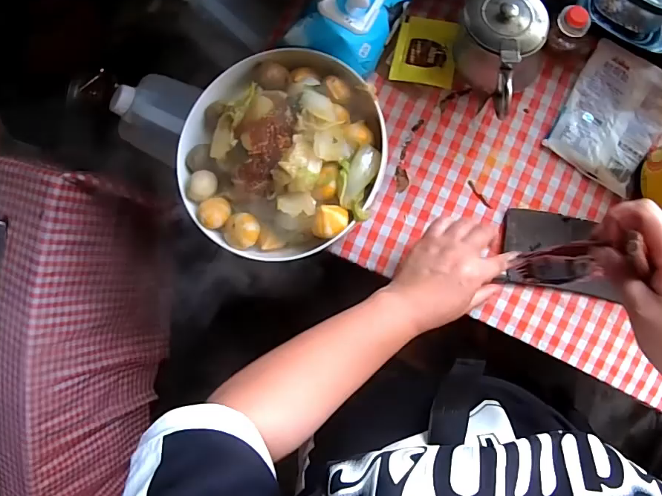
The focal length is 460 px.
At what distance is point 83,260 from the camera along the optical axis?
2.840 feet

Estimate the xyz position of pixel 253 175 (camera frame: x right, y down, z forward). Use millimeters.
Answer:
(-77, -74, 452)

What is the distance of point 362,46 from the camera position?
0.45 metres

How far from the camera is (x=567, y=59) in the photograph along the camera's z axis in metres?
0.45

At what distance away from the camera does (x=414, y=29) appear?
0.49 metres

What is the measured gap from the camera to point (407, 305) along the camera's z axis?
15.88 inches

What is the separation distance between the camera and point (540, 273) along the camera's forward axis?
1.029 feet

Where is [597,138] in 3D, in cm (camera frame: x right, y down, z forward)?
(28.8, -13.2, 43.3)

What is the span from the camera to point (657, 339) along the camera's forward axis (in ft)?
0.72

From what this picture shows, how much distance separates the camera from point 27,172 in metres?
0.77

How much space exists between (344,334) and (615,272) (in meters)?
0.23

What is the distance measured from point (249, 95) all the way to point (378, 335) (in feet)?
0.94

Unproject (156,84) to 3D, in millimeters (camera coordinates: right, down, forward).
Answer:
(-269, -258, 635)

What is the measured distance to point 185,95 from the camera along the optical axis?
64.0cm
